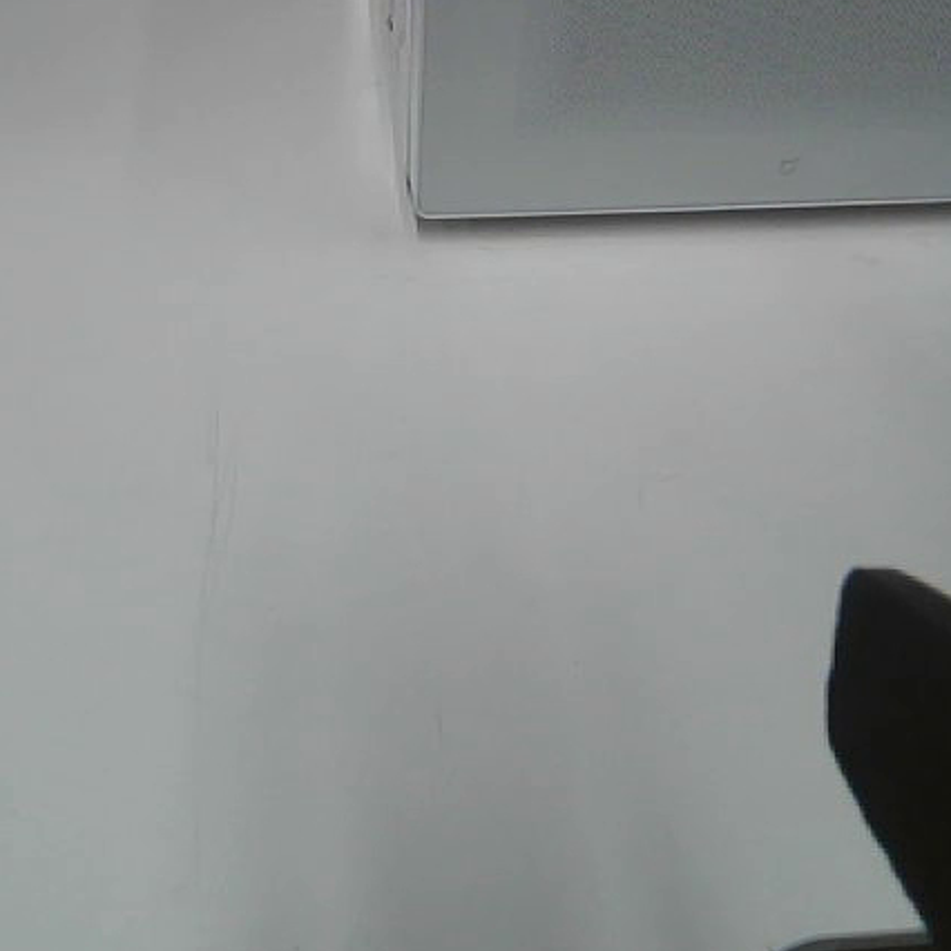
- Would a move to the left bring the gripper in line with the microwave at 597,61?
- No
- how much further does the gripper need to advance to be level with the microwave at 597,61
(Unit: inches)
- 15.5 inches.
